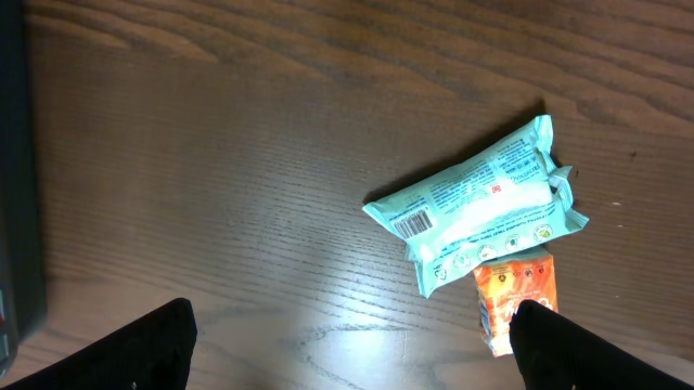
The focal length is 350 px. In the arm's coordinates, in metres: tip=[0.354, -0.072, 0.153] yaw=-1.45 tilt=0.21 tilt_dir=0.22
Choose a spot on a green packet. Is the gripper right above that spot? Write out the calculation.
Green packet: pixel (488, 209)
Going straight down, the gripper lands at: (352, 185)
Gap right in the picture ~ 0.089 m
Gap up in the picture ~ -0.009 m
Picture right, in the arm's axes = (cos(yaw), sin(yaw)) = (cos(-1.45), sin(-1.45)) = (0.121, -0.993)
Picture up, in the arm's axes = (-sin(yaw), cos(yaw)) = (0.993, 0.121)
Move = gap right * picture right + gap up * picture up = 0.089 * (0.121, -0.993) + (-0.009) * (0.993, 0.121) = (0.002, -0.089) m
Goal = tip + move = (0.354, -0.072) + (0.002, -0.089) = (0.356, -0.161) m
Length of the move = sqrt(0.002**2 + (-0.089)**2) = 0.089 m
Lined up (within 0.02 m)? 0.089 >= 0.02, so no
